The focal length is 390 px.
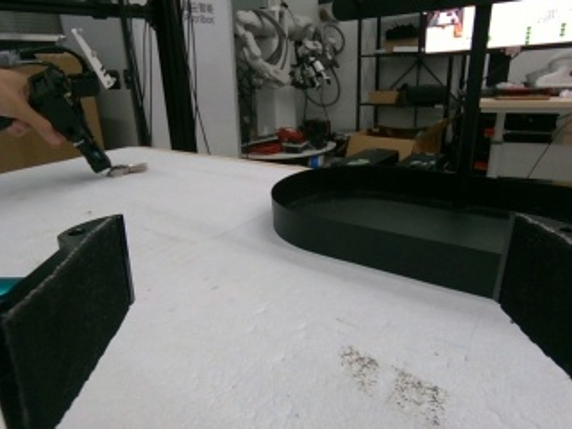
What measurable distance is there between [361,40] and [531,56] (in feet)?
5.960

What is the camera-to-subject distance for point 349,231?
0.888 ft

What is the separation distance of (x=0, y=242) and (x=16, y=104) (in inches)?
7.41

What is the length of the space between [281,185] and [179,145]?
1377 millimetres

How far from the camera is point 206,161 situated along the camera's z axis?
23.87 inches

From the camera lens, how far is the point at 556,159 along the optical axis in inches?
63.53

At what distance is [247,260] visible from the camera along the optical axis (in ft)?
0.957

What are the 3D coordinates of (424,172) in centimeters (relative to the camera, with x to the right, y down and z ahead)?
(13.3, -4.1, 37.9)

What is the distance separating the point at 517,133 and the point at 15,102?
183.5 centimetres

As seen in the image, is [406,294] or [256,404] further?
[406,294]

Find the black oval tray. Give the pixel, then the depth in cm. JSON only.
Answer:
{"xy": [392, 218], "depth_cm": 35.3}

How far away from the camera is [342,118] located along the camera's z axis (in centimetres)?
345.9

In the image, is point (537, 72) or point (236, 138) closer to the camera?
point (537, 72)

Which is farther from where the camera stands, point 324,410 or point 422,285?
point 422,285

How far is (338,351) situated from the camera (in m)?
0.196

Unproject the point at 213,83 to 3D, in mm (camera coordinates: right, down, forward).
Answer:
(-498, -901, 2637)

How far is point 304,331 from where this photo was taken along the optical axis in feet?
0.692

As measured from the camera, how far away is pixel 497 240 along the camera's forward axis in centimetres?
30.4
